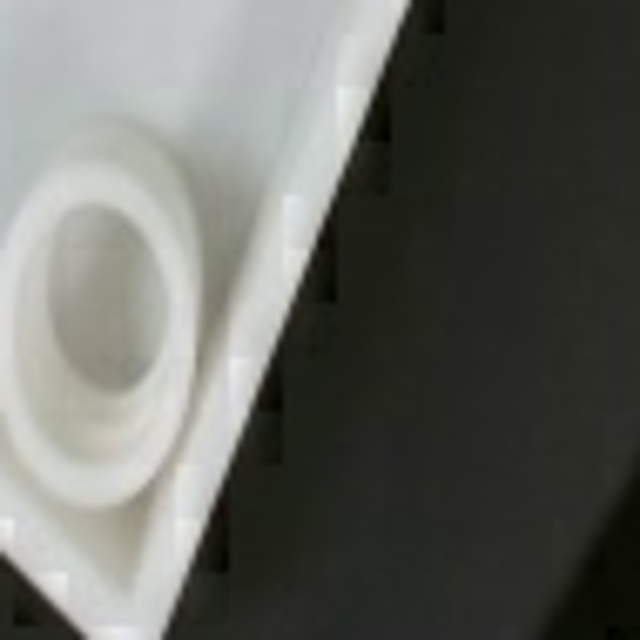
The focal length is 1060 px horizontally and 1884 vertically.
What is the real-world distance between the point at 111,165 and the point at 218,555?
0.191 feet

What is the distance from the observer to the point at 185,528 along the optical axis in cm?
17.9

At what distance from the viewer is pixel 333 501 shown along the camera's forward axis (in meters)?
0.210

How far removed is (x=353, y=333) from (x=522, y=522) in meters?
0.041

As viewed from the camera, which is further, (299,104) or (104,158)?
(299,104)

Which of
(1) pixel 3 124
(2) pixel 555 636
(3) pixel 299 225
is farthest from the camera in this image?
(2) pixel 555 636

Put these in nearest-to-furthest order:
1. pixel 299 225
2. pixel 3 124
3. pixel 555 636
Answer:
pixel 299 225 < pixel 3 124 < pixel 555 636

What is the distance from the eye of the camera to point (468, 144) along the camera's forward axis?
20.0 cm

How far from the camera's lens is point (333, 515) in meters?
0.210

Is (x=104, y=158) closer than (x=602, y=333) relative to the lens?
Yes

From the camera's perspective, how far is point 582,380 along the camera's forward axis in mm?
209

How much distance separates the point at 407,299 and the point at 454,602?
0.122 feet

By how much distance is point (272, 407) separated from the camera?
0.206 metres

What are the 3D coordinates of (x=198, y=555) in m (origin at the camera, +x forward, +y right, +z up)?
(0.210, -0.024, -0.026)

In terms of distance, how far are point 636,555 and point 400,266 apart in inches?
2.36

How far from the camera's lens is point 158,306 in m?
0.200

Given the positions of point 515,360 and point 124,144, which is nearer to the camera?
point 124,144

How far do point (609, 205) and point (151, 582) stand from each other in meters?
0.095

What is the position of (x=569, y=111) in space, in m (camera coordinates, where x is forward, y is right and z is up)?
(0.200, 0.047, 0.022)

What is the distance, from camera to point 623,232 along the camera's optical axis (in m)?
0.205

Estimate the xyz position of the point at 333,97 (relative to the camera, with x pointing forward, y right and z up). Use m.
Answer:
(0.168, 0.002, 0.020)

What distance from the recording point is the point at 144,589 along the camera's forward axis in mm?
180

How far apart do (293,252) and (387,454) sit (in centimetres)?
4.6
